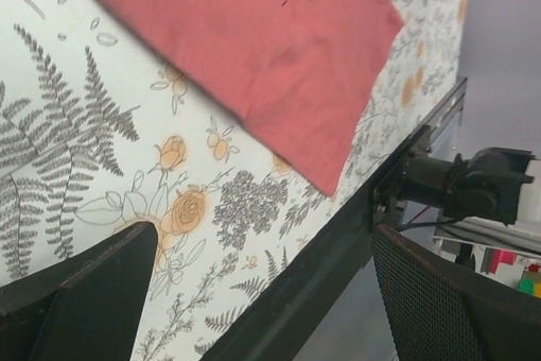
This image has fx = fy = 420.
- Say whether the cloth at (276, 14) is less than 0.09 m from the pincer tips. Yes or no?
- No
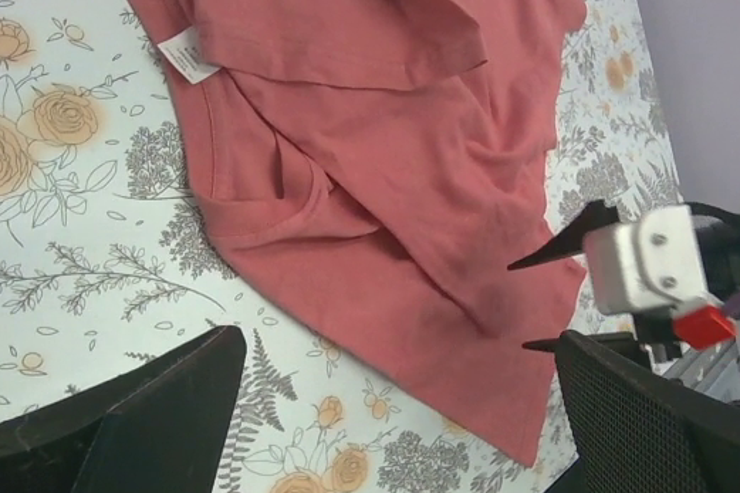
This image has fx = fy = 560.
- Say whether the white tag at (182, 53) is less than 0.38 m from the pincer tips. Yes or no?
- Yes
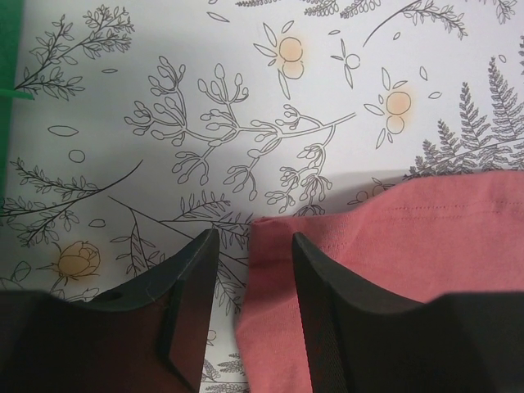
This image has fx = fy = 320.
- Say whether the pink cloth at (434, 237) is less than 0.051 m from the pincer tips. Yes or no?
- No
